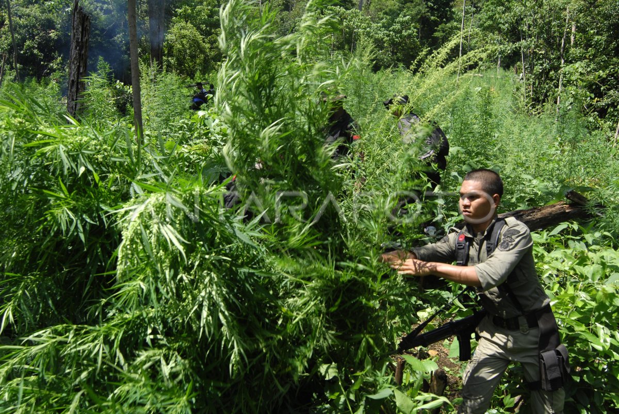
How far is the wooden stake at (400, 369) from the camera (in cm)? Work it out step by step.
Edges: (401, 357), (397, 385)
True size ≈ 12.6 cm
Size in pixels = √((401 − 397)² + (385 − 357)²) = 28 px
Focal length ≈ 470 px
Depth = focal length × true size ÷ size in pixels = 470 × 12.6 ÷ 28 = 211.5 cm
